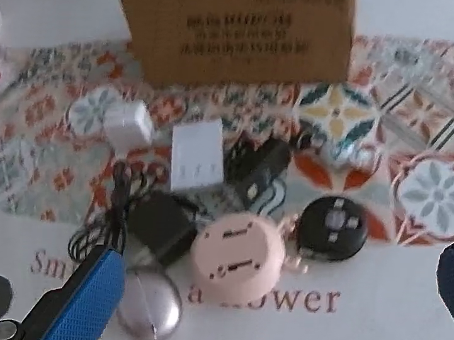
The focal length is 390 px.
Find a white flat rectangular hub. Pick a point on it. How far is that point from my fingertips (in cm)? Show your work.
Where the fingertips would meet: pixel (283, 244), depth ≈ 12.9 cm
White flat rectangular hub: pixel (197, 163), depth ≈ 34.6 cm
Ahead = object depth − fingertip depth = 34.6 − 12.9 = 21.7 cm
Right of the fingertips ≈ -7.6 cm
Down from the fingertips ≈ -1.3 cm
Straight-line distance = √(ahead² + right² + down²) = √(21.7² + (-7.6)² + (-1.3)²) = 23.0 cm
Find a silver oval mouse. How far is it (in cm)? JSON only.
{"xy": [150, 310], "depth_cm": 24.7}
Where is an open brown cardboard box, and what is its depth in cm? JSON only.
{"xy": [238, 0], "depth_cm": 34.4}
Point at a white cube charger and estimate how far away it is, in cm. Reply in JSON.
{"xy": [128, 124], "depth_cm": 35.1}
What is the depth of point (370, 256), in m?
0.30
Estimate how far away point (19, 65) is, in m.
0.48
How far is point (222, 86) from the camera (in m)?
0.44
